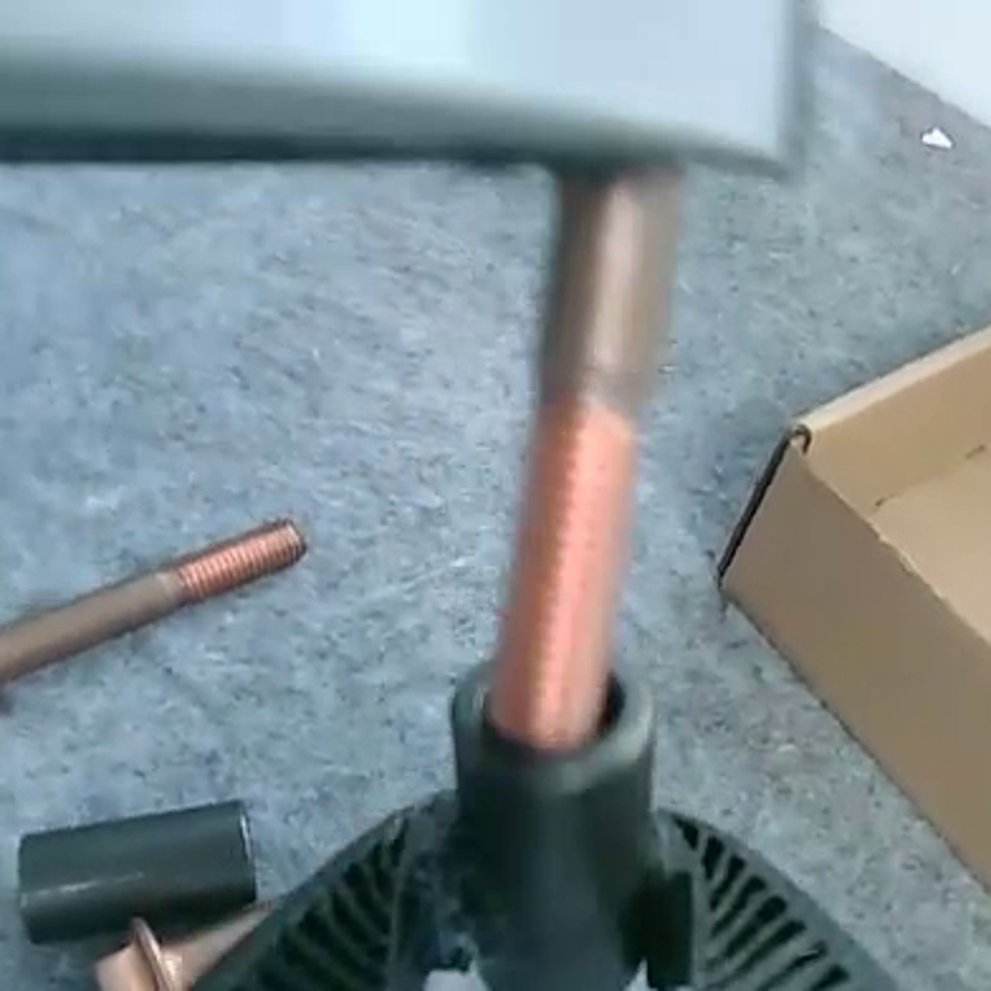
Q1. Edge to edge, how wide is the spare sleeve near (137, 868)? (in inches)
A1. 0.6 inches.

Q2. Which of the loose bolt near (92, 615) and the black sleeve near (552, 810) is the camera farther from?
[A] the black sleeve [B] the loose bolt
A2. B

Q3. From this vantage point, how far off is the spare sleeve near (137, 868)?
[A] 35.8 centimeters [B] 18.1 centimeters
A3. B

